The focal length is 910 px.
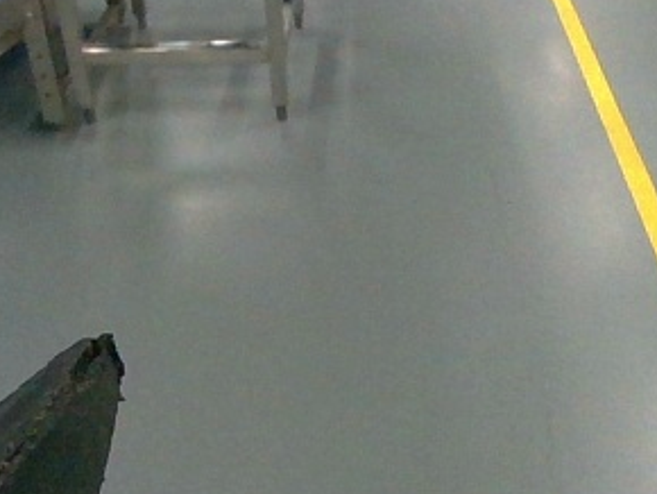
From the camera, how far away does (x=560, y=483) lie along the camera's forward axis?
4.274 ft

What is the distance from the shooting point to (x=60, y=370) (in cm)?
9.4

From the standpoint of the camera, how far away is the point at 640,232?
1768mm

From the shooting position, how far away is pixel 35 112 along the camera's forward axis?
2298 mm

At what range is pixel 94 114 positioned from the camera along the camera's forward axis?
2246 mm
